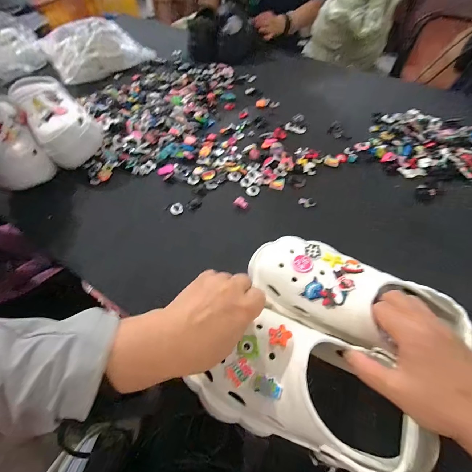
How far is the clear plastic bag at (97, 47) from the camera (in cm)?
75.0
